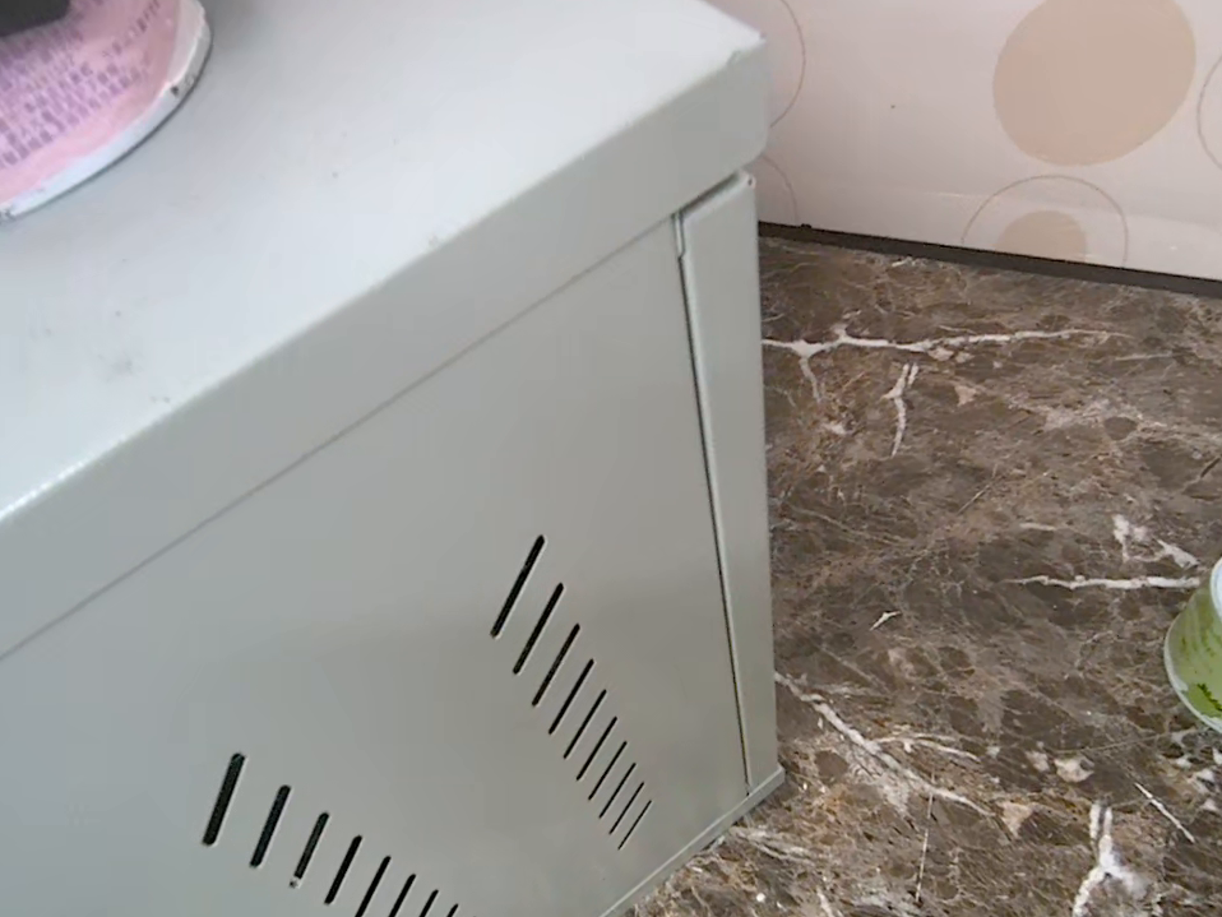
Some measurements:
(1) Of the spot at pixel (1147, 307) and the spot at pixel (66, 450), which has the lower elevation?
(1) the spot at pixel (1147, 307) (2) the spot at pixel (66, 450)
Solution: (1) the spot at pixel (1147, 307)
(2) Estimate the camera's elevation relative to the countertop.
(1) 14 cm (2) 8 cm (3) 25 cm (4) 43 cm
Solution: (4) 43 cm
